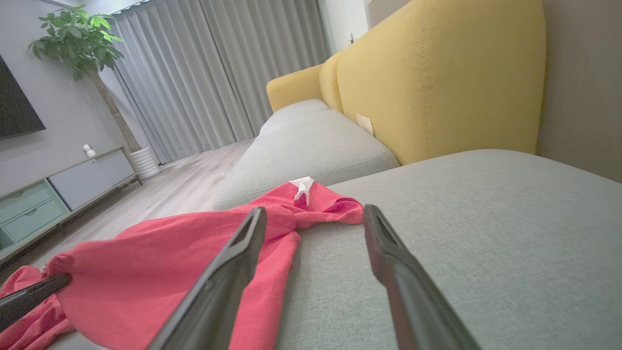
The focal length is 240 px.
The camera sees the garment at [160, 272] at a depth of 22.8 cm.
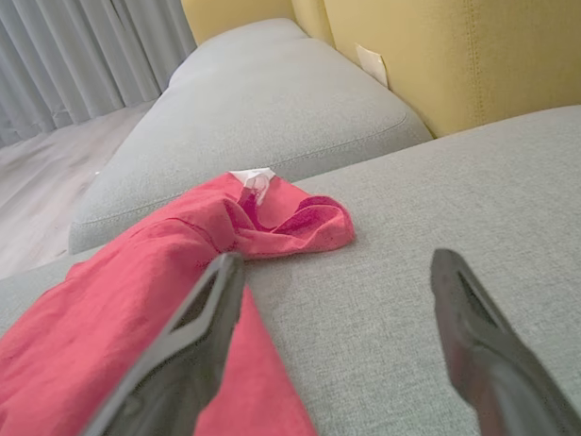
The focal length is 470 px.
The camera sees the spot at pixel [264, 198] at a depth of 34.8 cm.
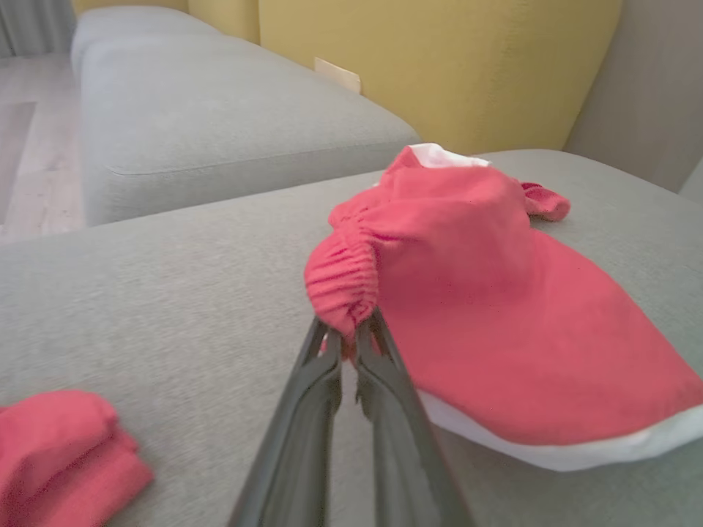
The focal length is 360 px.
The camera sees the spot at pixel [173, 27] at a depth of 142.3 cm.
